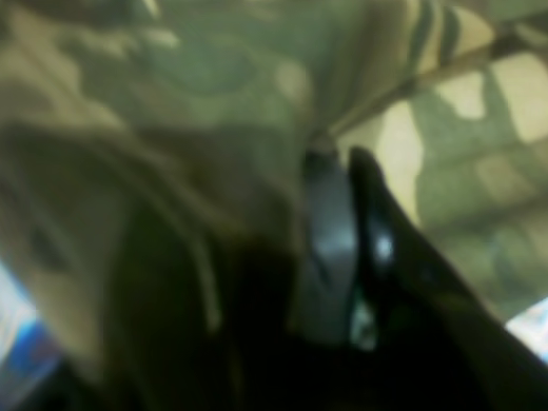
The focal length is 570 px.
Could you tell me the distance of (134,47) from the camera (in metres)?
0.14

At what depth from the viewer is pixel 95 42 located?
13.8 cm

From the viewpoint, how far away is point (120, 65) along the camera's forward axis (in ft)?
0.46

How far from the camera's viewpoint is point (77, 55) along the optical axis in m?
0.14
